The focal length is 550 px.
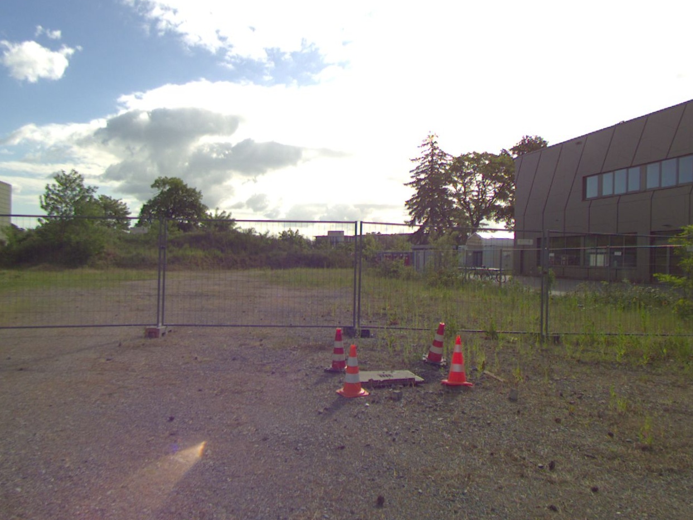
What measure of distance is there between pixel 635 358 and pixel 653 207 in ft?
98.5

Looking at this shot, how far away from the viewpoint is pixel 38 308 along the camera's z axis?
12.3 meters

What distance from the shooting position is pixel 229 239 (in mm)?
64260

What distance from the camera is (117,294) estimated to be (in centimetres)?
1715

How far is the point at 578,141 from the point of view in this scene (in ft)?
136

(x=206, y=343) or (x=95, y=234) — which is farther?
(x=95, y=234)

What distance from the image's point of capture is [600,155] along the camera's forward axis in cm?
3925

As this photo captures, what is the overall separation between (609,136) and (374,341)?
35231 millimetres

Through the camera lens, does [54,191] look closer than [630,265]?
No

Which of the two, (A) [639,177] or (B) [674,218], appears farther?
(A) [639,177]

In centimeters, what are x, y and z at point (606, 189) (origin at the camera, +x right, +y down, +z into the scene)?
(1742, -458, 3912)

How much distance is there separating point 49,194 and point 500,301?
1486 inches

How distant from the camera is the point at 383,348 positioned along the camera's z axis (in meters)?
8.37

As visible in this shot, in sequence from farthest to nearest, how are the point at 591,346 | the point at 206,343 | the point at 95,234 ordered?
1. the point at 95,234
2. the point at 591,346
3. the point at 206,343

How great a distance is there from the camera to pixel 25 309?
1219 cm

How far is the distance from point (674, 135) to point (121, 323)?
109ft

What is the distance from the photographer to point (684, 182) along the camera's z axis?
32.8 m

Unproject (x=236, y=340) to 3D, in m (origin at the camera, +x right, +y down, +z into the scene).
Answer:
(-1.80, 1.26, 8.87)

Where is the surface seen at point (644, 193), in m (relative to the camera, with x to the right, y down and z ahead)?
(17.98, -3.90, 35.48)

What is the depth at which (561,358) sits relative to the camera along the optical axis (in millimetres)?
8337

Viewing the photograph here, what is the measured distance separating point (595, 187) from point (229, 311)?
35.7m

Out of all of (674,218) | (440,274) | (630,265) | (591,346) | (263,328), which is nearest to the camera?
(591,346)

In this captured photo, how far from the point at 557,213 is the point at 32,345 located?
137ft
